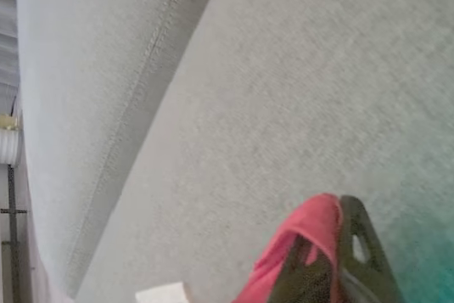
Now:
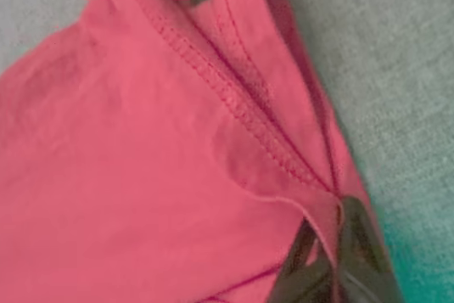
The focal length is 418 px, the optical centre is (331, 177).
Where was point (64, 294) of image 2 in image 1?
out of view
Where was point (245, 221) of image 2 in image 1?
out of view
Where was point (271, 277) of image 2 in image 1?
out of view
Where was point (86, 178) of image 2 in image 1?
out of view
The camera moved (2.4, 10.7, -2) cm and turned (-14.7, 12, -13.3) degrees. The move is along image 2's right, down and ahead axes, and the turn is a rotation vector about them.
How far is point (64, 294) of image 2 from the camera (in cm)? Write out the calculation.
Match in image 1: out of view, so can't triangulate
Estimated depth ≈ 14.6 cm
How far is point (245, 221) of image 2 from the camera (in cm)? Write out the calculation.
Match in image 1: out of view, so can't triangulate
Estimated depth ≈ 11.1 cm
